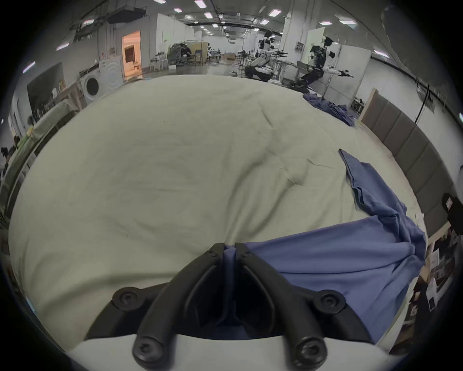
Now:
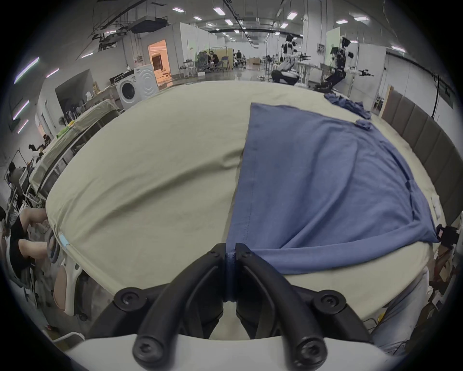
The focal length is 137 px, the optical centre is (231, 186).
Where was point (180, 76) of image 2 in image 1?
[150, 69]
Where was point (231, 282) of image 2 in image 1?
on the gripper
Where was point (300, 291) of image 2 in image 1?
on the gripper
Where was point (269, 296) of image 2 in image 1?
on the gripper
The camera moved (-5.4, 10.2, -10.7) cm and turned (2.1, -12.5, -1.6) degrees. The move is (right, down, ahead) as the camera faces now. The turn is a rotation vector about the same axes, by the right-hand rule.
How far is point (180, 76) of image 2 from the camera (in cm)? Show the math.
Same point in image 1: (150, 69)
Lens distortion: too large to triangulate
Depth ≈ 464.0 cm
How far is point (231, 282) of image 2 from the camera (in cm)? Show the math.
Same point in image 1: it moves with the camera, so can't triangulate
Depth ≈ 8.7 cm
